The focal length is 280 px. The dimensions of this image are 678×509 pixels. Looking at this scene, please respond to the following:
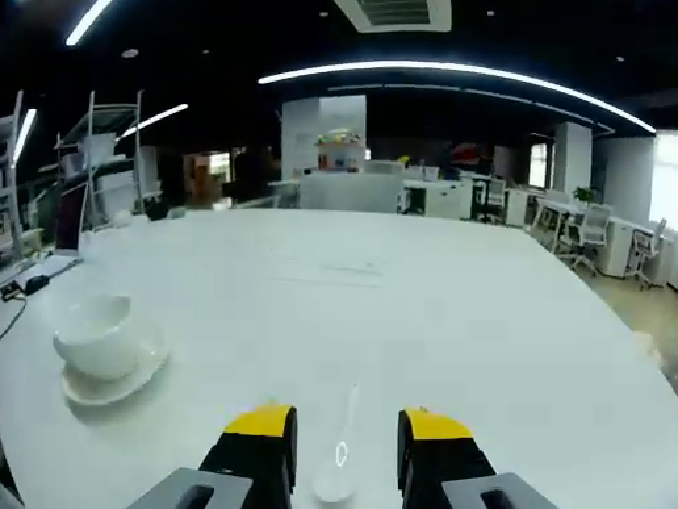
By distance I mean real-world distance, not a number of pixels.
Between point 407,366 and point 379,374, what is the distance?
3.1 cm

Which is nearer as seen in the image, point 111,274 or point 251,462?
point 251,462

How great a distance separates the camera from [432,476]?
5.5cm

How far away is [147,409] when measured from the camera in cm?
17.5

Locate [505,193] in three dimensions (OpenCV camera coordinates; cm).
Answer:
(322.2, -125.5, 465.9)

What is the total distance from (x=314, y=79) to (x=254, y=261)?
4.85m

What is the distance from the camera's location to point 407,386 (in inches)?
8.74

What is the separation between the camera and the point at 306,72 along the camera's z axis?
3546mm

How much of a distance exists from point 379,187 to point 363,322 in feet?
2.98

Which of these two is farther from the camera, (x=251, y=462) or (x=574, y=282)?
(x=574, y=282)

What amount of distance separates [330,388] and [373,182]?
1.04 meters

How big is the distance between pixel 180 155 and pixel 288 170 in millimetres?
2321

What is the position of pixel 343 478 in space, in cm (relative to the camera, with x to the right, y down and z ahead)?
(0.2, 14.3, 13.7)

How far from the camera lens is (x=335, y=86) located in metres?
4.59

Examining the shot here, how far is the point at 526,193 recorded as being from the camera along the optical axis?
4375 millimetres

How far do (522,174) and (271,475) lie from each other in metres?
6.29

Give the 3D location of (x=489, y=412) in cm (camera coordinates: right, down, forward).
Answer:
(12.6, 12.9, 18.0)

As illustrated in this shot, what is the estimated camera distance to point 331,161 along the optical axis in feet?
13.15

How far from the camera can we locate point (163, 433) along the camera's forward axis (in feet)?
0.51

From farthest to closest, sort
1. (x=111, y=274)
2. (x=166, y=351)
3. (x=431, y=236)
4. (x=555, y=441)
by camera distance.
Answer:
(x=431, y=236) → (x=111, y=274) → (x=166, y=351) → (x=555, y=441)

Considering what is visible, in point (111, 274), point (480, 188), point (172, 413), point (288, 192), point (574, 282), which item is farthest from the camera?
point (480, 188)

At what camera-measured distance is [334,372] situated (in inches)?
9.53

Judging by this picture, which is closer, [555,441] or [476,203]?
[555,441]
